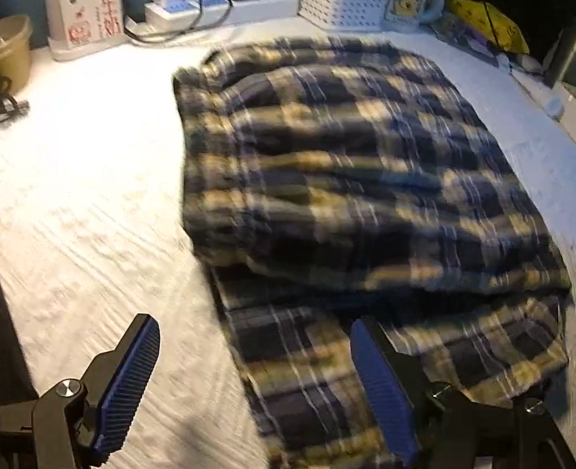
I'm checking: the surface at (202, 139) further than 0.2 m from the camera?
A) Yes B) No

B) No

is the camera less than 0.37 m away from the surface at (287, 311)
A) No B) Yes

B) Yes

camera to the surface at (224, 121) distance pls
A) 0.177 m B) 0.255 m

A) 0.177 m

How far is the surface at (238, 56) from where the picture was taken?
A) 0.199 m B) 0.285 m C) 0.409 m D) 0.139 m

A) 0.199 m

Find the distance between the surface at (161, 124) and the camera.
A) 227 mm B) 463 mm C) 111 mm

A) 227 mm

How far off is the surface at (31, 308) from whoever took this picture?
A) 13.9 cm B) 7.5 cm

A) 13.9 cm

